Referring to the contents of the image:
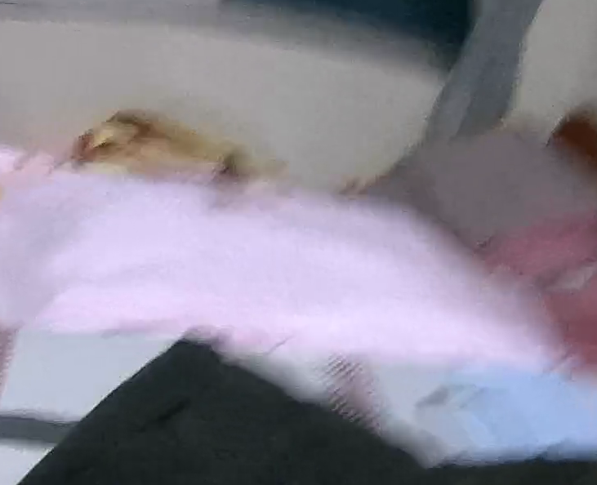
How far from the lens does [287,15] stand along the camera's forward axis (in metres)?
1.538

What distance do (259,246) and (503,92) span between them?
4.649ft

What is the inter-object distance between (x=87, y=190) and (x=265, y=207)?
186mm

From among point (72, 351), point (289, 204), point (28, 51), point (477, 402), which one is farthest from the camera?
point (28, 51)

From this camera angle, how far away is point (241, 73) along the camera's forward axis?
1.542m

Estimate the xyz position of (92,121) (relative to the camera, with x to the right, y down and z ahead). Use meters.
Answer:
(-0.505, -0.322, 1.439)

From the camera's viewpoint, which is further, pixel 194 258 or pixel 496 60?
pixel 496 60

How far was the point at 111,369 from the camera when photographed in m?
0.288

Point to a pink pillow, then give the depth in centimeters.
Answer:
(563, 273), 125.1 centimeters

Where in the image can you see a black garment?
(203, 428)

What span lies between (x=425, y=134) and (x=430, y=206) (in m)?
0.398

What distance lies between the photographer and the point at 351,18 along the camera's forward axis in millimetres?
1608

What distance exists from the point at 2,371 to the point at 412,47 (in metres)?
1.638

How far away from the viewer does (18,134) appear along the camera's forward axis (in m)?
1.377

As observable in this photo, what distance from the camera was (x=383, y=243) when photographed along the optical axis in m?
0.694

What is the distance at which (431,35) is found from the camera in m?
1.695

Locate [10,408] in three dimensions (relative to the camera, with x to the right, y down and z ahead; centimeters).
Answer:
(-12.9, 7.1, 24.0)

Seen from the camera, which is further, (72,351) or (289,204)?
(289,204)

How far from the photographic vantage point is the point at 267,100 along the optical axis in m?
1.589
